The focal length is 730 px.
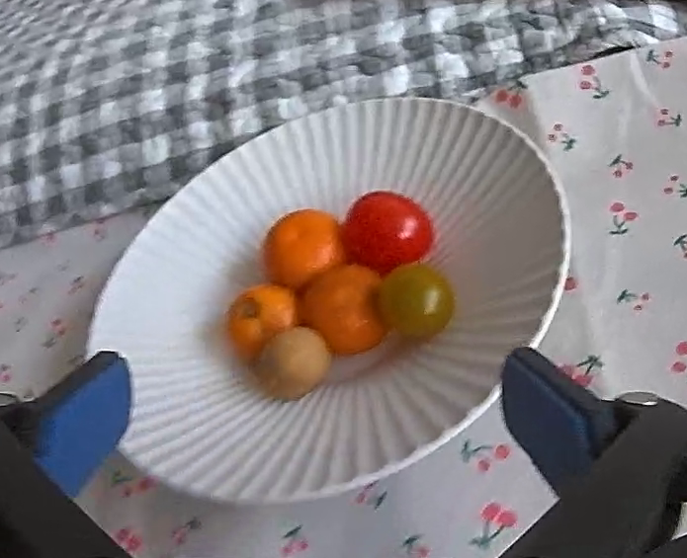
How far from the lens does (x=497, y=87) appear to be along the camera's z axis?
14.49 inches

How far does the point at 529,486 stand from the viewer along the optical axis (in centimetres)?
25.5

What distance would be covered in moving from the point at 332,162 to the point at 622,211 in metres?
0.147

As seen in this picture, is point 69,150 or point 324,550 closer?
point 324,550

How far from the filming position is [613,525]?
6.8 cm

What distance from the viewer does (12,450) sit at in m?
0.080

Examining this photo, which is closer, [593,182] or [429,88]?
[593,182]

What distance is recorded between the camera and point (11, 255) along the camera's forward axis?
47.7 cm

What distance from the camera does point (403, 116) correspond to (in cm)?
36.0

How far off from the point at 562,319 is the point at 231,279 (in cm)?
16.0

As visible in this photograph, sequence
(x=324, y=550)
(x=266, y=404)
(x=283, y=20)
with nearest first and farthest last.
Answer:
(x=324, y=550) → (x=266, y=404) → (x=283, y=20)

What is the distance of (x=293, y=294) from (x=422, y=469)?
9.7cm

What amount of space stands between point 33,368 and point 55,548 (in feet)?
1.189

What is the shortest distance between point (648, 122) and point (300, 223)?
0.575 feet

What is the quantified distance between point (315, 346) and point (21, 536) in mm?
231

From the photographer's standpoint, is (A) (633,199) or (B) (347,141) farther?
(B) (347,141)

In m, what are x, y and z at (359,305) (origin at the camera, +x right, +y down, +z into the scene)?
(0.006, 0.011, 0.300)

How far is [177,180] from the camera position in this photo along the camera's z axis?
1.429 feet

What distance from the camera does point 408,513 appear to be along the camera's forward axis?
0.866 ft

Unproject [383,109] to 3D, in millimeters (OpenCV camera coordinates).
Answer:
(20, -86, 368)

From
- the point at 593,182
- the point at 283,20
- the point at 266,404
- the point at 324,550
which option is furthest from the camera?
the point at 283,20

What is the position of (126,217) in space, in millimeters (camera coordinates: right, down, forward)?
(-137, -37, 452)

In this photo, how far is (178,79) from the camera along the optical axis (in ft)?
1.476
